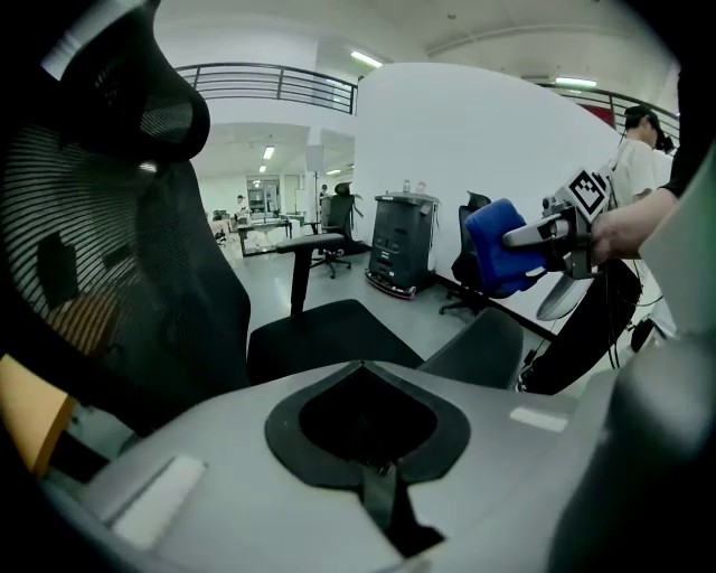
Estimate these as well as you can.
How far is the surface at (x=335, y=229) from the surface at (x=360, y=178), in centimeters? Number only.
181

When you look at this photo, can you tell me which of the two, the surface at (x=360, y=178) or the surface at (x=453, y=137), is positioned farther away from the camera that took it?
surface at (x=360, y=178)

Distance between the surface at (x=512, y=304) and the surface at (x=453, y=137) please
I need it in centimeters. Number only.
197

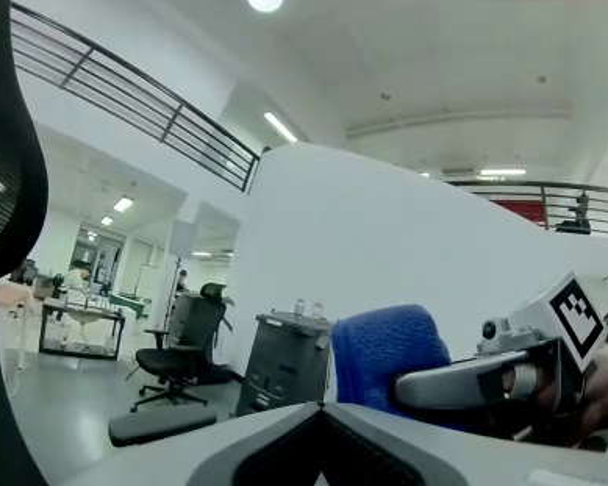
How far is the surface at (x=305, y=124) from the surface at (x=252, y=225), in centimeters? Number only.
304

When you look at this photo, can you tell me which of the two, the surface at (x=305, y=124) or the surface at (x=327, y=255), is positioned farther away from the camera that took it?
surface at (x=305, y=124)

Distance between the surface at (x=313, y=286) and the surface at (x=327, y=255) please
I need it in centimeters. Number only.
38

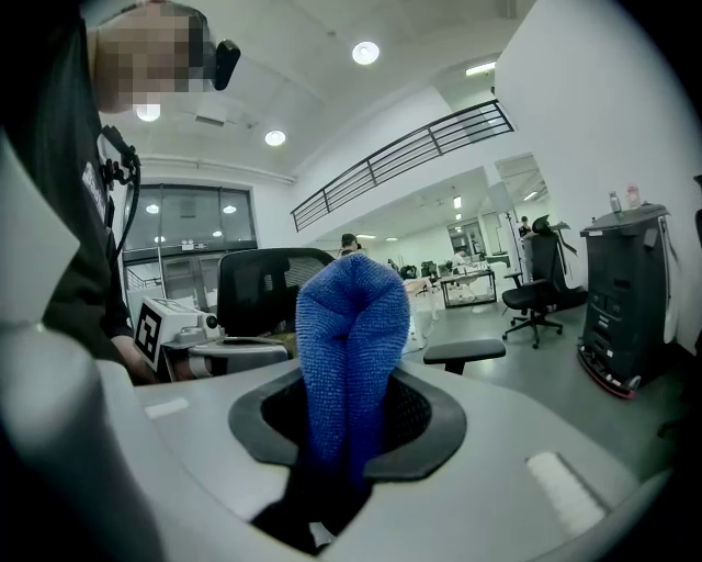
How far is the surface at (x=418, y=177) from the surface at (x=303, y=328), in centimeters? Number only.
371

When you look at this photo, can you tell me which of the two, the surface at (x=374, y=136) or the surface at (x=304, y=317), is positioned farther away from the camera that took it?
surface at (x=374, y=136)

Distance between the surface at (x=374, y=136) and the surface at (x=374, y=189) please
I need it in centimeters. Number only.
143

